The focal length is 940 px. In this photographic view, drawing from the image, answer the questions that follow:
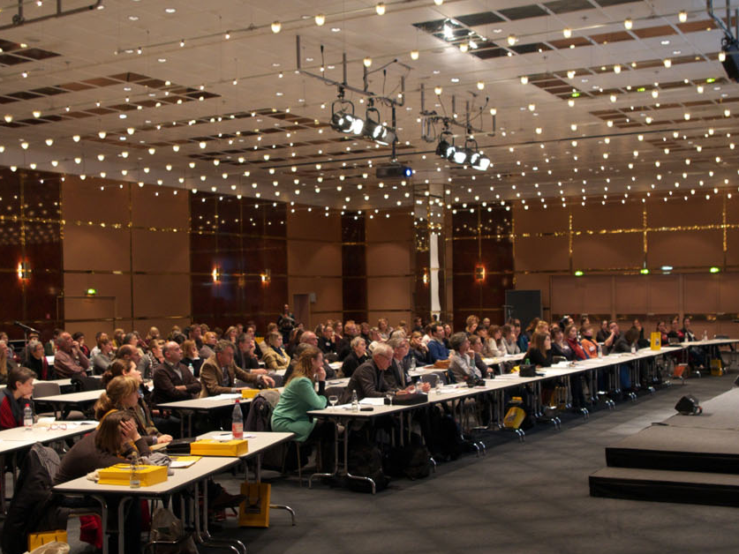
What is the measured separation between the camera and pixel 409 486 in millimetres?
8864

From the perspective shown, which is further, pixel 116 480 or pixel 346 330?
pixel 346 330

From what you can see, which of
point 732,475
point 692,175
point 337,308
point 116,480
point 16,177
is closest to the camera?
point 116,480

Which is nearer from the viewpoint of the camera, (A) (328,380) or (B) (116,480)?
(B) (116,480)

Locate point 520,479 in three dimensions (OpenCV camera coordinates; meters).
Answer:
(1.46, 1.96, 9.01)

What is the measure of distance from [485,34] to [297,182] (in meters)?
14.9

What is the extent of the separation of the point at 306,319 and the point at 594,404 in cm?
1545

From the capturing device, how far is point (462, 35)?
12.7 metres

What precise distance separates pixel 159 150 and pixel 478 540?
1650cm

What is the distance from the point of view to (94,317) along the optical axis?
2184 centimetres

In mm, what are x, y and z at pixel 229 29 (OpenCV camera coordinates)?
(-1813, -3200, 12370)

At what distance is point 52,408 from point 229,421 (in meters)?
2.17

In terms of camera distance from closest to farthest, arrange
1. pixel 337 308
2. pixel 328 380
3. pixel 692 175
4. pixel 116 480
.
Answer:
pixel 116 480 → pixel 328 380 → pixel 692 175 → pixel 337 308

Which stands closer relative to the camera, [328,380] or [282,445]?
[282,445]

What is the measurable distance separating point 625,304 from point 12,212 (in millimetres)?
17384

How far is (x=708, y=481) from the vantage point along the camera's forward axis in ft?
25.7

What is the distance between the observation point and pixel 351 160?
76.2 feet

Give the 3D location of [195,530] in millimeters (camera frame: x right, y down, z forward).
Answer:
(-1260, 1842, 6801)

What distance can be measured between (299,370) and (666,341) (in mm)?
14048

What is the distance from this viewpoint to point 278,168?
81.3ft

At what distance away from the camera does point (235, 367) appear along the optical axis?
11762 millimetres

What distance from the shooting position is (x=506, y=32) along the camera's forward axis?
41.2ft

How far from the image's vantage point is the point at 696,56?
45.3 feet
